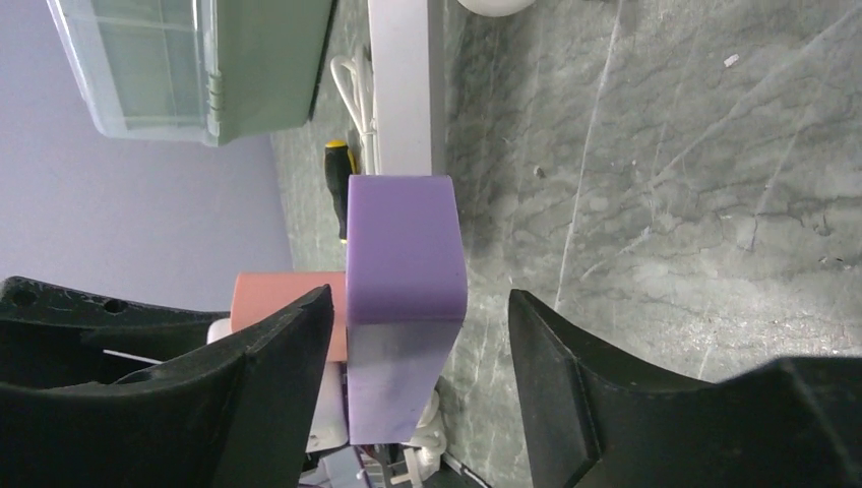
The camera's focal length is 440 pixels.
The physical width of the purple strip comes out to 1.3 in.
